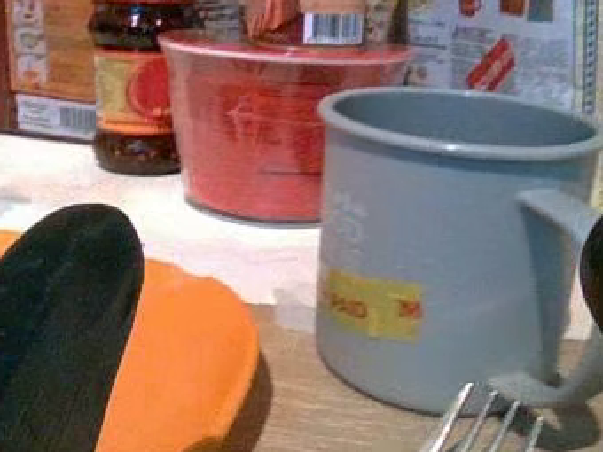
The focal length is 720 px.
Input: What's the depth of pixel (101, 15) in this frame? Give it in cm. Number only.
Output: 39.1
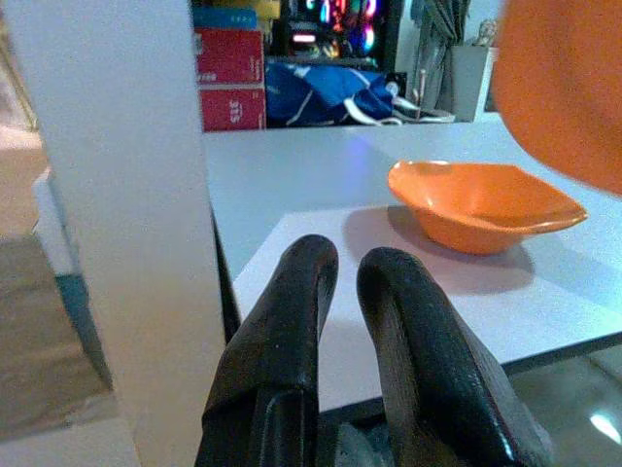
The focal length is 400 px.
Input: What's the depth of pixel (44, 362) in this frame? Give it in cm. Number only.
Output: 29.4
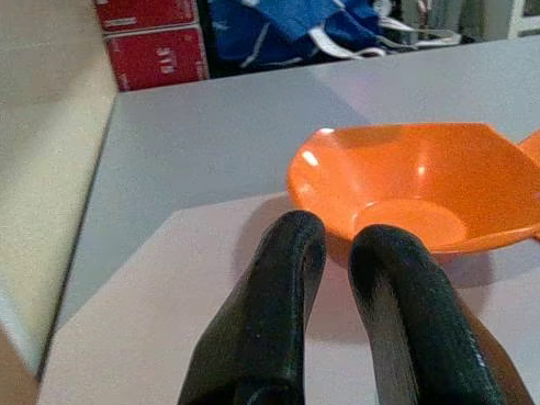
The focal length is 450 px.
Input: What's the depth of pixel (96, 305) in this frame? Give it in cm. Number only.
Output: 31.6
